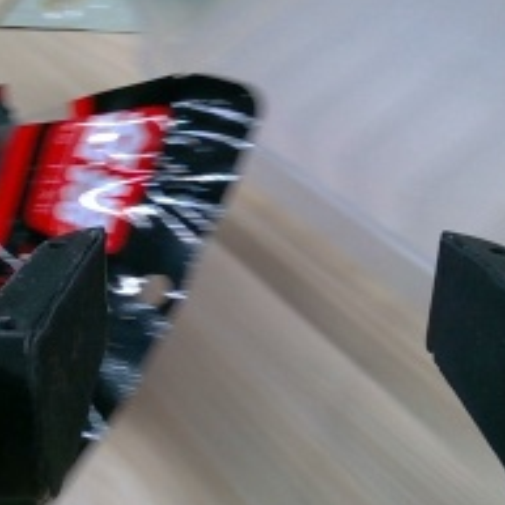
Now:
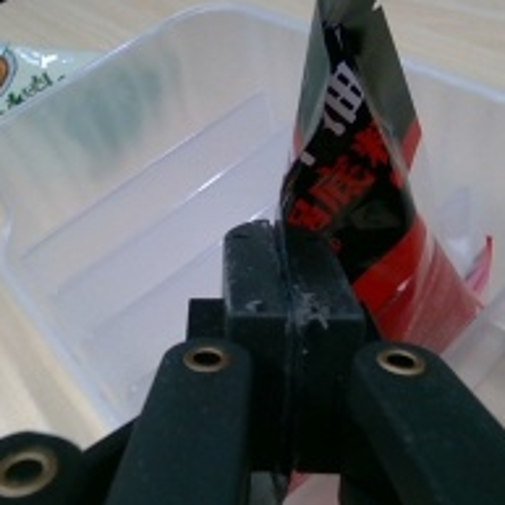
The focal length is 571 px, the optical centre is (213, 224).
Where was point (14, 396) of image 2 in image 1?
hidden
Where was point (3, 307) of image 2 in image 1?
hidden
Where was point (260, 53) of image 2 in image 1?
out of view
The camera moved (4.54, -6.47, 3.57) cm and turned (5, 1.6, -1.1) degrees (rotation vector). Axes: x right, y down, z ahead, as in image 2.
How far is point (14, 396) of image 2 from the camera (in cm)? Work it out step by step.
Same point in image 1: hidden, so can't triangulate
Depth ≈ 24.3 cm
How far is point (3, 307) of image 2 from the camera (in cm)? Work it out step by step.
Same point in image 1: hidden, so can't triangulate
Depth ≈ 27.9 cm
